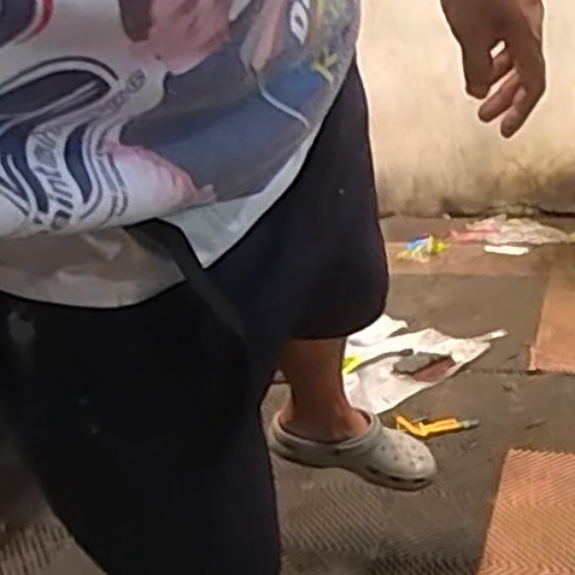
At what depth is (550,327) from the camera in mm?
2381

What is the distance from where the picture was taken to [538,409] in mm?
1913

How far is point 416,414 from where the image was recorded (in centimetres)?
193.5

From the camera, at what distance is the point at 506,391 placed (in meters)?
2.02

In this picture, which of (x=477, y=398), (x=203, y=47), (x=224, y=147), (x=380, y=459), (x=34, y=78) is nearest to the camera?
(x=34, y=78)

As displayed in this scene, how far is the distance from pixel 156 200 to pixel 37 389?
234 millimetres

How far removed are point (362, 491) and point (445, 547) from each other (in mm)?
232

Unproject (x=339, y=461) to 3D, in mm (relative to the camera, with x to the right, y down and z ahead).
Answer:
(86, 280, 1323)

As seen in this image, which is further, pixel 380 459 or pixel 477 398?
pixel 477 398

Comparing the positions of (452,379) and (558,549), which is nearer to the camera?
(558,549)

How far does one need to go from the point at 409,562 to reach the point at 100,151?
130.3 centimetres

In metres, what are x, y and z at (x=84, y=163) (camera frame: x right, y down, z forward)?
(-0.073, -0.046, 0.331)

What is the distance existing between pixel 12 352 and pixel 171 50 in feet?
0.92

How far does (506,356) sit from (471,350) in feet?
0.33

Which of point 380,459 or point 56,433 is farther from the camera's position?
point 380,459

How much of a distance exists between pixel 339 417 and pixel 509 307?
1544 mm

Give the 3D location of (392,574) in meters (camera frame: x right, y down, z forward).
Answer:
(0.190, 0.518, 1.454)

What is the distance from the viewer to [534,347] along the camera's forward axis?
2.21 meters

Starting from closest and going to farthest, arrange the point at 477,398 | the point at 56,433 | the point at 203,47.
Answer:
the point at 203,47
the point at 56,433
the point at 477,398

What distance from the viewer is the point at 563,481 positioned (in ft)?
5.23

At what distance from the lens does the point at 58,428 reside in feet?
1.83

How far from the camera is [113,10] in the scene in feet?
0.89

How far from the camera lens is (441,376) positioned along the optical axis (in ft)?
6.93
